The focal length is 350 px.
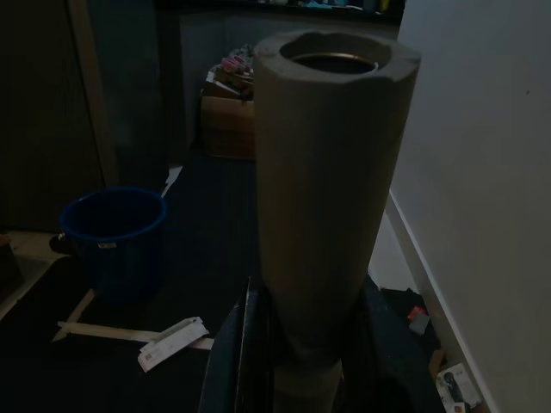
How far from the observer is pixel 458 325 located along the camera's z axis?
2.770 feet

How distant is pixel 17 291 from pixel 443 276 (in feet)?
3.768

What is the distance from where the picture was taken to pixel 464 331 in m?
0.817

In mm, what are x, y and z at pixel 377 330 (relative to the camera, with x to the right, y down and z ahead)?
(21, 26, 71)

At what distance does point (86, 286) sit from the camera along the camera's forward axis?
0.978 metres

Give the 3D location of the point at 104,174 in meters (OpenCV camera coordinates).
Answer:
(-0.504, -0.080, 1.037)

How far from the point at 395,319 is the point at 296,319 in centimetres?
2.1

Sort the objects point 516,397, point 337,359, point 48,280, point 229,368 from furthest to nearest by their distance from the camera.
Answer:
point 48,280, point 516,397, point 337,359, point 229,368

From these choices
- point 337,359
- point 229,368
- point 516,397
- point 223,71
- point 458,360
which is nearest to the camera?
point 229,368

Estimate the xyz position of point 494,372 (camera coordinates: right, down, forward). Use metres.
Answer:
(0.435, 0.340, 0.695)

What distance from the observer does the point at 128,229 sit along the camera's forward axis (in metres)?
1.028

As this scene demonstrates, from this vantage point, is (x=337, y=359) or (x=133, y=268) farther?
(x=133, y=268)

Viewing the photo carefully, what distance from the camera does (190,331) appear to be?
85.4cm

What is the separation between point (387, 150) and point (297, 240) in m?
0.023

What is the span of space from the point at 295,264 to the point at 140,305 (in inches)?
38.38

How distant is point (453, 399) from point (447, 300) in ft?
0.825

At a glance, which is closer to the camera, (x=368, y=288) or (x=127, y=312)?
(x=368, y=288)

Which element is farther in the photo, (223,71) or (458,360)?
(223,71)

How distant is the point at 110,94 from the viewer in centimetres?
96.0

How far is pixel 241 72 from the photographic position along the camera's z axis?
1768 mm

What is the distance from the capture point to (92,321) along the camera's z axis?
0.879m

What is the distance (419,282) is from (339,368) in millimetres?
1082

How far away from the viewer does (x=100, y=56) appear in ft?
2.917
